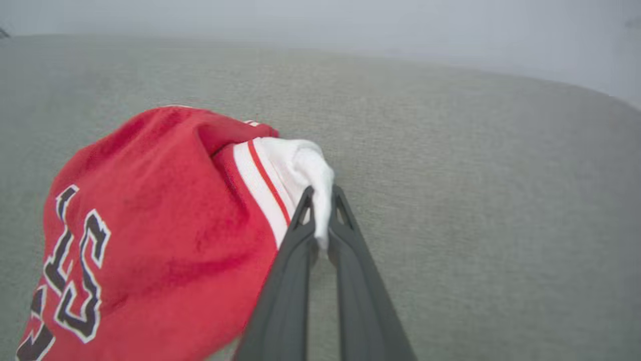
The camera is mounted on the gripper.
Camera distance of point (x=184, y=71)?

~11.5 inches

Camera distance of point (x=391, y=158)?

~8.8 inches

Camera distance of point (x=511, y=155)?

~8.9 inches

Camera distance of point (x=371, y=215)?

~7.7 inches

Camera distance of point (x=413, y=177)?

~8.4 inches

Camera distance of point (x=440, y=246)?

~7.3 inches

